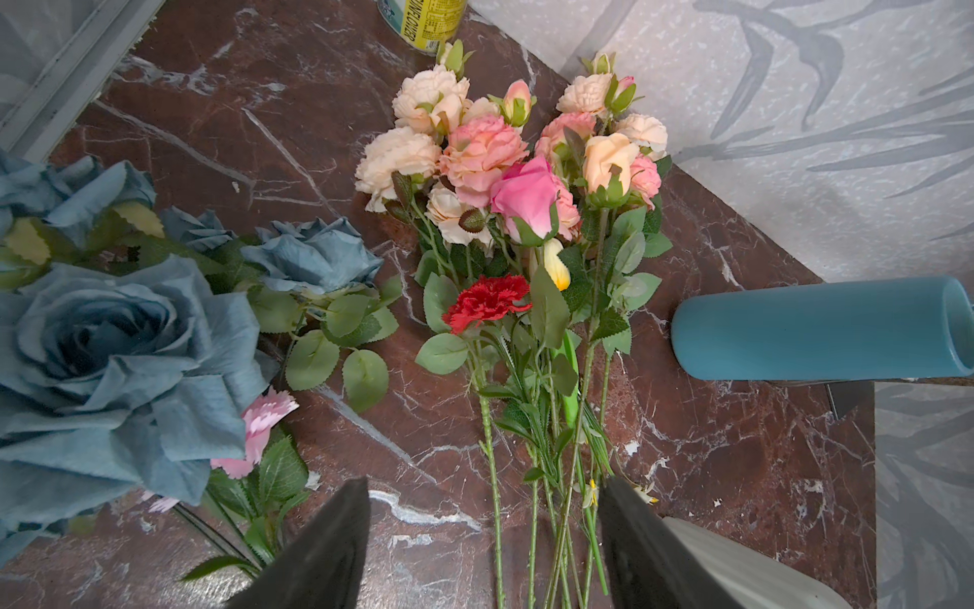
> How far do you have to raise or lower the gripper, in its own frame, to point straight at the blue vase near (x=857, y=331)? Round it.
down by 6 cm
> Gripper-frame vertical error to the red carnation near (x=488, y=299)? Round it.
down by 2 cm
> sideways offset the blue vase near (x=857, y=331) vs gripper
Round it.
right by 31 cm
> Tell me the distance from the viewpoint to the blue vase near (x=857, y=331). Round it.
28 cm
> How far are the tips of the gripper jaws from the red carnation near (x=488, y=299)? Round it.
16 cm
